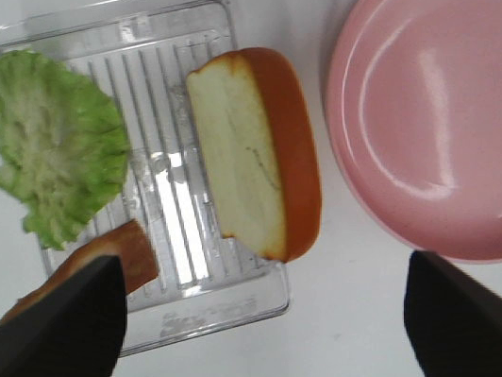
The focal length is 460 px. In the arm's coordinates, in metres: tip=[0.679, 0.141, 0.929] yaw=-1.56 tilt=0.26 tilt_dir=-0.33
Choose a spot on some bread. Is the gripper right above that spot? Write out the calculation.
Bread: pixel (253, 165)
Where the gripper would land: (238, 199)
Offset right in the image ≈ 0.004 m
Offset up in the image ≈ 0.021 m
Image right, in the arm's axes = (cos(yaw), sin(yaw)) = (cos(-1.56), sin(-1.56)) = (0.011, -1.000)
Image up, in the arm's axes = (-sin(yaw), cos(yaw)) = (1.000, 0.011)
Move = offset right · image right + offset up · image up = 0.004 · (0.011, -1.000) + 0.021 · (1.000, 0.011) = (0.021, -0.004) m
Target = tip + move = (0.679, 0.141) + (0.021, -0.004) = (0.700, 0.137) m
Distance to move = √(0.021² + (-0.004)²) = 0.021 m
Lined up (within 0.02 m)? 0.021 ≥ 0.02, so no
